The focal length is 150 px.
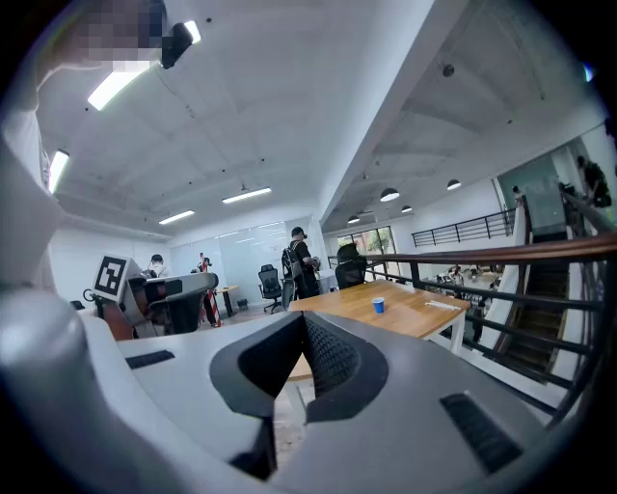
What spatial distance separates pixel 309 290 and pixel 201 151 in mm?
3525

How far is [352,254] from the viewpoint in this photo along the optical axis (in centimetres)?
157.6

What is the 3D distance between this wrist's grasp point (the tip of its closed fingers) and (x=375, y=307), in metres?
0.843

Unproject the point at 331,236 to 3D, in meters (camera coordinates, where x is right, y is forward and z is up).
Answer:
(1.065, 6.730, 0.330)

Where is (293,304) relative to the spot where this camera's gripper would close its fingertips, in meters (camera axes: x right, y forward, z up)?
(-0.135, 1.226, -0.528)

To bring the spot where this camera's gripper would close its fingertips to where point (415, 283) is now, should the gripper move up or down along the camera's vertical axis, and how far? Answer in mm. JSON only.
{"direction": "down", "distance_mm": 278}

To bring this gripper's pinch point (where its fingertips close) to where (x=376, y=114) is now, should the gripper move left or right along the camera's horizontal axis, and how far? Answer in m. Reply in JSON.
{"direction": "right", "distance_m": 0.555}

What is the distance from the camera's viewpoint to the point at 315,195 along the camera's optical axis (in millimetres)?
4462

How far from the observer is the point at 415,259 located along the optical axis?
1000mm

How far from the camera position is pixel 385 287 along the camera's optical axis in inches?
46.42

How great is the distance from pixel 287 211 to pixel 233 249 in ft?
6.673

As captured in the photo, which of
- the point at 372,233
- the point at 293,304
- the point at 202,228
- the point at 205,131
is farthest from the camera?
the point at 372,233

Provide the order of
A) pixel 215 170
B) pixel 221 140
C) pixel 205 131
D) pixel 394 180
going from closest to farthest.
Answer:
pixel 205 131 → pixel 221 140 → pixel 215 170 → pixel 394 180

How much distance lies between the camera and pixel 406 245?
7181mm

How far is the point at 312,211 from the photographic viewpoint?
14.513 ft

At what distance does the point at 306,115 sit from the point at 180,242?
525.6 cm

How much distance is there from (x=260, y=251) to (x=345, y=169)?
3.347 m

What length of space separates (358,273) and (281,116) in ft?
9.643

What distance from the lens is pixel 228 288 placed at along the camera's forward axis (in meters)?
3.487

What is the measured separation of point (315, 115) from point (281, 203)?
8.656 ft

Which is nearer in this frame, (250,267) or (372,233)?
(250,267)

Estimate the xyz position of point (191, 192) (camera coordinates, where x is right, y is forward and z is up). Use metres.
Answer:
(-3.342, 3.373, 1.470)

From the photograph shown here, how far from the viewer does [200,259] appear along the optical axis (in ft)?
13.369

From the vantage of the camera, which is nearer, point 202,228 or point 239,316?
point 239,316

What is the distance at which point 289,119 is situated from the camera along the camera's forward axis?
2.243 m

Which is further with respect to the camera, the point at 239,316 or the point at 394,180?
the point at 394,180

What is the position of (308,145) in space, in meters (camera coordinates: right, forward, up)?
(-0.008, 3.057, 2.334)
